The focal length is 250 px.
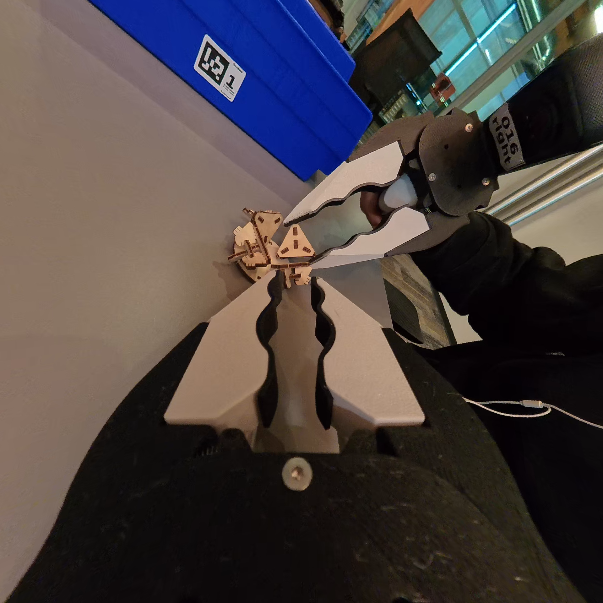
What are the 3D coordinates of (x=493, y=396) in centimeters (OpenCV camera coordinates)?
(19.9, 9.9, 26.2)

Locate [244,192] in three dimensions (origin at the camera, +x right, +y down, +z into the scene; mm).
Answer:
(-52, -100, 231)

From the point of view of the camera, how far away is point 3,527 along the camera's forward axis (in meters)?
0.077

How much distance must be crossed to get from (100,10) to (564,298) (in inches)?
20.48

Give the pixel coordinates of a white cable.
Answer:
(509, 407)

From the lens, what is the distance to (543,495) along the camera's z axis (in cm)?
20.1

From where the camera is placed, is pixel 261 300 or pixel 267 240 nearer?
pixel 261 300

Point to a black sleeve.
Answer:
[489, 278]

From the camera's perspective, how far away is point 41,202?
0.122 m

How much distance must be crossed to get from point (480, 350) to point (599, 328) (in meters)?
0.107

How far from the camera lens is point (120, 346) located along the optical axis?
117 mm

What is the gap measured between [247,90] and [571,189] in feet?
9.960

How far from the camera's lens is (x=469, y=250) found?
292 millimetres

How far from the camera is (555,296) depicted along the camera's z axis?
282 millimetres

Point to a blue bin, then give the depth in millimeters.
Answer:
(278, 81), 237 millimeters

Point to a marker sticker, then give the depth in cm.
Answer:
[219,67], 23.5 cm

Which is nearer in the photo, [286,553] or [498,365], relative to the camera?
[286,553]

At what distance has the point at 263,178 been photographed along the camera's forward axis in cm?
26.5

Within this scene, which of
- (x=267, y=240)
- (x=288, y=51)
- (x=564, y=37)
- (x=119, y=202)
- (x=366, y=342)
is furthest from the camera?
(x=564, y=37)

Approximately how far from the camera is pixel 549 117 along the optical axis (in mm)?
127

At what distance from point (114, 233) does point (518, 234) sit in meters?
3.243
